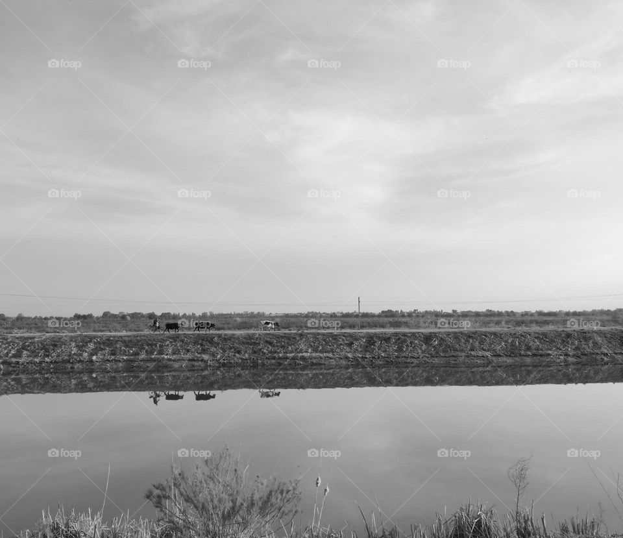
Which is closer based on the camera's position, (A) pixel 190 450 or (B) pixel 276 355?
(A) pixel 190 450

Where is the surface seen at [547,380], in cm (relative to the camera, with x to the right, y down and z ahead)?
(1414, 669, 3183)

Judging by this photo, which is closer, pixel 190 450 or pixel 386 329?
pixel 190 450

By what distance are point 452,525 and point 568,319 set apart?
7537 cm

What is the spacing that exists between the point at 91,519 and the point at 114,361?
28713mm

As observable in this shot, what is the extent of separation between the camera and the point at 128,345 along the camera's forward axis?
3912cm

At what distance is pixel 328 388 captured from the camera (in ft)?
95.0

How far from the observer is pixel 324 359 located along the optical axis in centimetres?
3916

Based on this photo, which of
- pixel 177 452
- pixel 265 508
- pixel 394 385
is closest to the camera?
pixel 265 508

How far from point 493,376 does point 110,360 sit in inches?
1011

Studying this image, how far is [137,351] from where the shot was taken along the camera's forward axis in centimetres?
3847

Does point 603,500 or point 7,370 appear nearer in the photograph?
point 603,500

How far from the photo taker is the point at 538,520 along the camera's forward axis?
9.06 m

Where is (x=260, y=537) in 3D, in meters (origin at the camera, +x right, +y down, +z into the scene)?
(-0.75, 3.93, 7.79)

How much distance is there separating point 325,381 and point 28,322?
5162 centimetres

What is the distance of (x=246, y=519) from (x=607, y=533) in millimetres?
6125

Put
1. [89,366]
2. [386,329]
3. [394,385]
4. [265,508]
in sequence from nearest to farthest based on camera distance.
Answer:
[265,508]
[394,385]
[89,366]
[386,329]

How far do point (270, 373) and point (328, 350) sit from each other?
7264mm

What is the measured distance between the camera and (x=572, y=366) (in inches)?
1524

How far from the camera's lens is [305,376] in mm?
33688

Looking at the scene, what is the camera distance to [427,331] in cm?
4509

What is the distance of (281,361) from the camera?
38.6 m

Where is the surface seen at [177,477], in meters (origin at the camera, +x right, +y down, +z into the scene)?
(-2.22, 3.46, 8.79)
